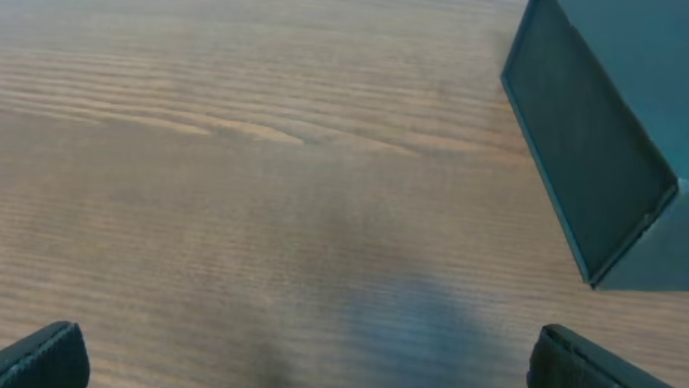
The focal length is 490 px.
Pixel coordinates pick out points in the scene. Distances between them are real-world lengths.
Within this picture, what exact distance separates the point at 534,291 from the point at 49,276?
9.89 inches

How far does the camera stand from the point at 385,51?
0.395 m

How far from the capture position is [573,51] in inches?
11.02

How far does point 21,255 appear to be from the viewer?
0.246 metres

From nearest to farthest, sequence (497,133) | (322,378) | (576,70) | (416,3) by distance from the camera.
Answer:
1. (322,378)
2. (576,70)
3. (497,133)
4. (416,3)

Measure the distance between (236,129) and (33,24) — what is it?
22.8 centimetres

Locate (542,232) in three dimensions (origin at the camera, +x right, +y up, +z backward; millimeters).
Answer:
(112, -21, -286)

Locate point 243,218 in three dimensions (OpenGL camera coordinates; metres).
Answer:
(-0.058, -0.014, -0.275)

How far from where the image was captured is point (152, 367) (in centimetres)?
21.6

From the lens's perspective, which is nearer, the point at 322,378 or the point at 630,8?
the point at 322,378

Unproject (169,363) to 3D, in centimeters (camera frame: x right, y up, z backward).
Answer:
(-8.0, -7.7, -21.7)

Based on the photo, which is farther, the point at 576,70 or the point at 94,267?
the point at 576,70

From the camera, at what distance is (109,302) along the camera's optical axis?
0.767ft

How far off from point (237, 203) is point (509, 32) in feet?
0.961

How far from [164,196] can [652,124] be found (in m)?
0.251

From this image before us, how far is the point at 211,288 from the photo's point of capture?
244mm

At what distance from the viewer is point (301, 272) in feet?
0.837

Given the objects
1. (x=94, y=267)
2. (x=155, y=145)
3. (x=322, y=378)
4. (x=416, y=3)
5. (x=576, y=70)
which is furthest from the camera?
(x=416, y=3)

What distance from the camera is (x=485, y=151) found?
1.069 ft

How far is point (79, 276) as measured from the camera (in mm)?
241

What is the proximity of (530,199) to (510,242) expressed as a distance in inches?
1.50

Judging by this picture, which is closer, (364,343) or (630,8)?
(364,343)
